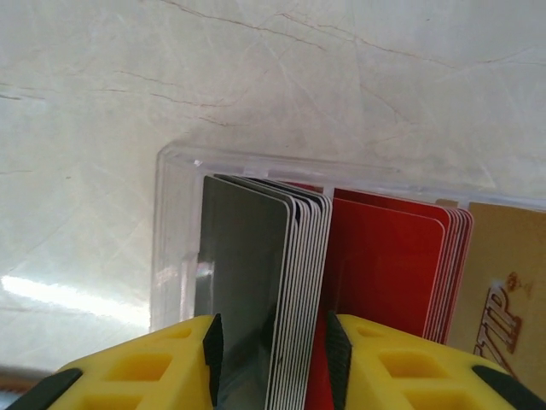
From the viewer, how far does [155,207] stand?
13.0 cm

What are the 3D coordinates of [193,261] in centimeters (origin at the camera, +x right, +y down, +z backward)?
(-3.1, 2.2, -13.6)

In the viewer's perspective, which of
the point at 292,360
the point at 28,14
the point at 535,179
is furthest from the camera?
the point at 535,179

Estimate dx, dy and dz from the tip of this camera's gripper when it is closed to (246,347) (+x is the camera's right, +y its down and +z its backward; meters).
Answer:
(-0.008, 0.005, -0.001)

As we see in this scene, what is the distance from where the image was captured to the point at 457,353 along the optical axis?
2.64 inches

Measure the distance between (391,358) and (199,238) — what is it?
0.086 m

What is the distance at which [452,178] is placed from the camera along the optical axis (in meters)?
0.143

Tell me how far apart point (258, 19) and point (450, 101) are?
0.084 meters

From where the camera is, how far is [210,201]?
0.120 meters

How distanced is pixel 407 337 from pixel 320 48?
0.341 feet

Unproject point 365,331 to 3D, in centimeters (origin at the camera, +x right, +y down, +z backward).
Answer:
(2.3, 2.9, -7.8)

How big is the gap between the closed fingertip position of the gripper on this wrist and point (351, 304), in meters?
0.023

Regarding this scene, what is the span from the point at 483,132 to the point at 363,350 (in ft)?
0.388

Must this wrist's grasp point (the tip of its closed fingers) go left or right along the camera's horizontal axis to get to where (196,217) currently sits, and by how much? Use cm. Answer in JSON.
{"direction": "left", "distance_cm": 3.0}

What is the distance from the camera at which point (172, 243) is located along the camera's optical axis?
133mm

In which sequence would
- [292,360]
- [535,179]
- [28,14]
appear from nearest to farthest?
[292,360]
[28,14]
[535,179]

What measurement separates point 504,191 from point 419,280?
0.305 ft

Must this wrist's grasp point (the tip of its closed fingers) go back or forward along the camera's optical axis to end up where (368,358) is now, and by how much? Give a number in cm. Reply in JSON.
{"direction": "back", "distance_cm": 2.7}

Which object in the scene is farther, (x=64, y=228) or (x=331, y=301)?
(x=64, y=228)

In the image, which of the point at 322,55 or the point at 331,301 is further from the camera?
the point at 322,55

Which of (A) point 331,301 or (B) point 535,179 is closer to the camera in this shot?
(A) point 331,301

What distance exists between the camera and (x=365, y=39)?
0.128 meters

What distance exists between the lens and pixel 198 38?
12.1 cm

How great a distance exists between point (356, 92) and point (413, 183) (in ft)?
0.147

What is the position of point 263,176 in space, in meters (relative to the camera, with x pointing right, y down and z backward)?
(-0.002, -0.012, -0.133)

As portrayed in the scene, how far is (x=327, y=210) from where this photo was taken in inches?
3.17

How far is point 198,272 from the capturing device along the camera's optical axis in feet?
0.433
